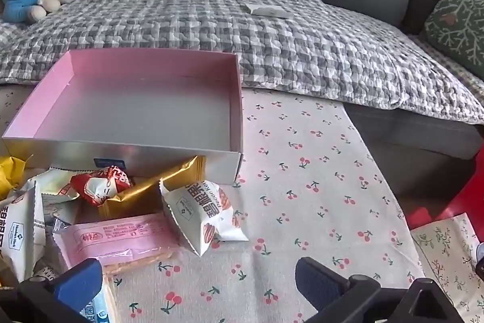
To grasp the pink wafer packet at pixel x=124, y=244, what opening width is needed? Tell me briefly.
Roughly 38 millimeters.

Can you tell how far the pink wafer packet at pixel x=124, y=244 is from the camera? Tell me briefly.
Depth: 198 millimeters.

